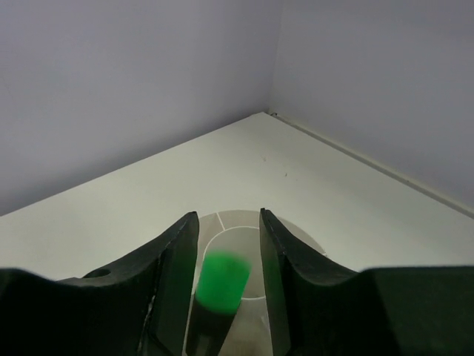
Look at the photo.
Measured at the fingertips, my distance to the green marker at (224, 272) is 0.03 m.
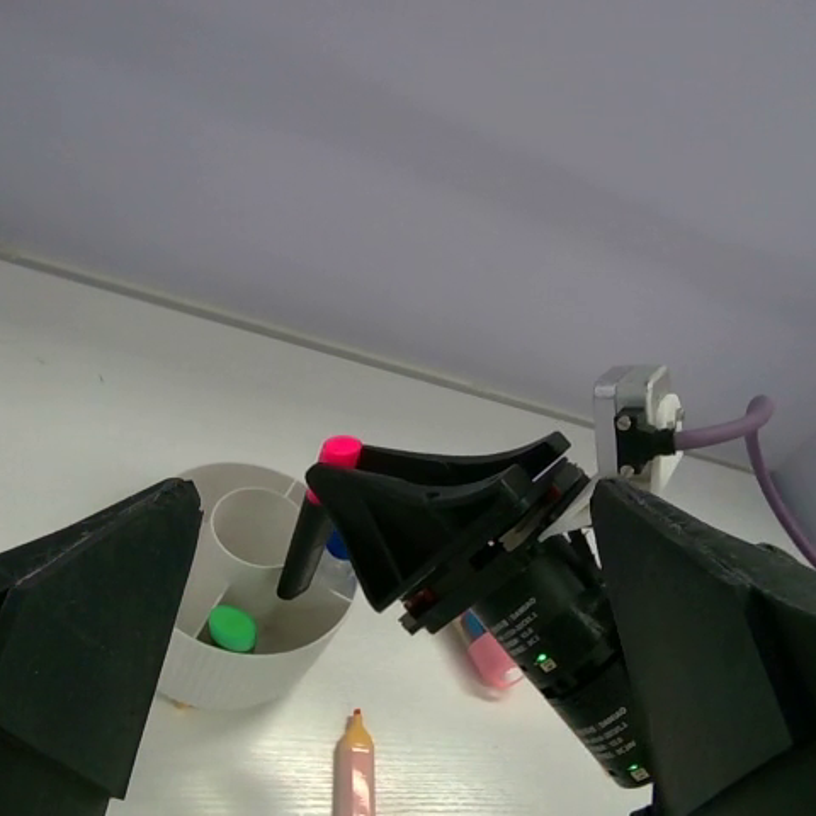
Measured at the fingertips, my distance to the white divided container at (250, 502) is 0.29 m.
